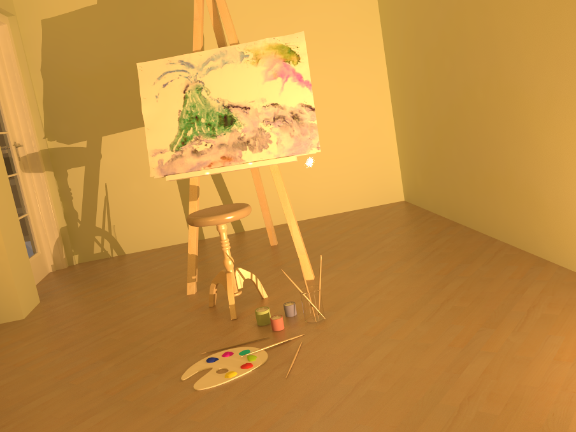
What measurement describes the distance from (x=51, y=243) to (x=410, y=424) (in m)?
3.88

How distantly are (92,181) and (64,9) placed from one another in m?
1.42

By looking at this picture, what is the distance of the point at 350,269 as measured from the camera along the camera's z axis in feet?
11.3

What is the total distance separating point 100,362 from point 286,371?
97 centimetres

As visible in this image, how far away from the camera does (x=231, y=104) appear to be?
337 cm

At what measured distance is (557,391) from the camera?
1.80m

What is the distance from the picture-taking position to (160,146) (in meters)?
3.44

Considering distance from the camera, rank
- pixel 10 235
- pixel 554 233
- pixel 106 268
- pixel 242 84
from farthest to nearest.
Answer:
pixel 106 268
pixel 10 235
pixel 242 84
pixel 554 233

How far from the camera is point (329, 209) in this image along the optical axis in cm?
517

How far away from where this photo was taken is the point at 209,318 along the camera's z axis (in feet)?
9.88

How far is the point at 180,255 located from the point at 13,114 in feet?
5.77

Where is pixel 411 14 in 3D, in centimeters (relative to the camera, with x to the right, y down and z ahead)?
(93, -151, 421)

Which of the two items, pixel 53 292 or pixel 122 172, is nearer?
pixel 53 292

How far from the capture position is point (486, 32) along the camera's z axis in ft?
10.4

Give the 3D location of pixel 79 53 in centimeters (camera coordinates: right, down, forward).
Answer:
(-172, -134, 467)

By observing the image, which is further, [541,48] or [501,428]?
[541,48]

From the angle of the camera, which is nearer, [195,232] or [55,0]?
[195,232]

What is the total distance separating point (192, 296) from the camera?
3.45 m

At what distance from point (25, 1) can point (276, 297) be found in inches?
130

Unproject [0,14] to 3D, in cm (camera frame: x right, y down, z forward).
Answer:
(-223, -157, 438)

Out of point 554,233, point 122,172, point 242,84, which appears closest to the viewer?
point 554,233

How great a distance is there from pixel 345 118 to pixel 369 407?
351cm

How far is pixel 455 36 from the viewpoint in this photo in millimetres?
3560
